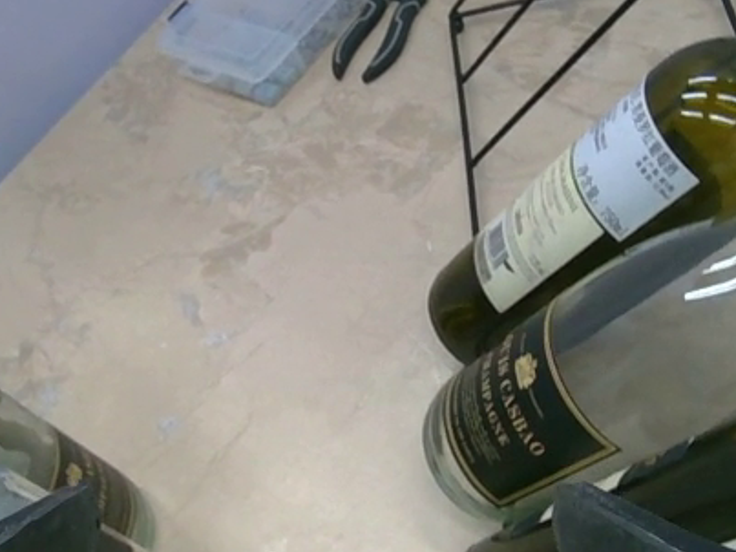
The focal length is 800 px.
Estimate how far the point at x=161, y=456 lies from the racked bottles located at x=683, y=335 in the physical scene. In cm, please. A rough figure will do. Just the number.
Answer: 35
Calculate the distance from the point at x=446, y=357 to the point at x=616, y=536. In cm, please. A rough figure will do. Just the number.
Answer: 38
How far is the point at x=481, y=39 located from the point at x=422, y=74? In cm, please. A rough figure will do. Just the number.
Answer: 6
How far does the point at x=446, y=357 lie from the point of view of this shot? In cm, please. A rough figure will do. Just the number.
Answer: 49
